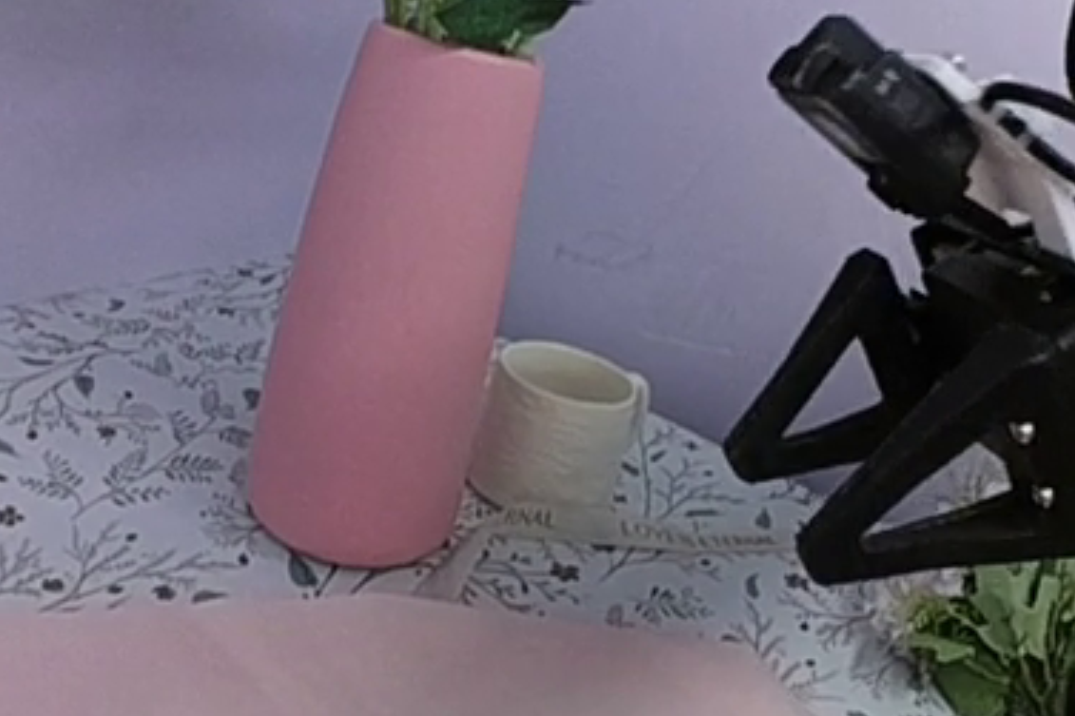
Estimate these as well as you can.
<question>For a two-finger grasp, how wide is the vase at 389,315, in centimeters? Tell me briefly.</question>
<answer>About 10.4cm.</answer>
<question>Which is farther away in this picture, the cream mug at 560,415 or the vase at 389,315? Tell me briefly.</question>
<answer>The more distant is the cream mug.</answer>
